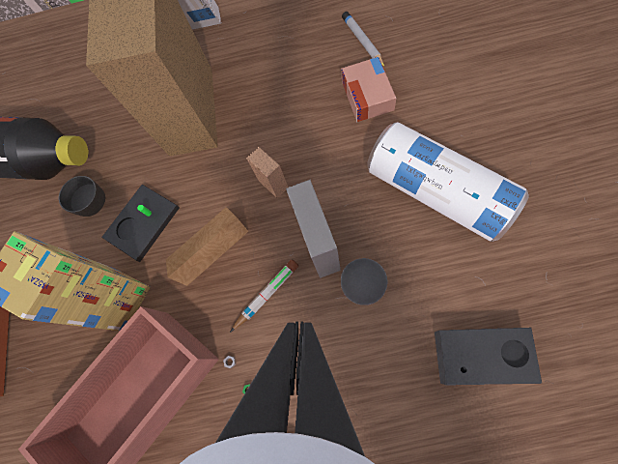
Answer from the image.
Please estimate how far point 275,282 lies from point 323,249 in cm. 9
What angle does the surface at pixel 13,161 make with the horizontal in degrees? 53
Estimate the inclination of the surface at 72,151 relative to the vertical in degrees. 1
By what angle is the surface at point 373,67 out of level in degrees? 0
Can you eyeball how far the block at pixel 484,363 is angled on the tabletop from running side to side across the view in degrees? 1
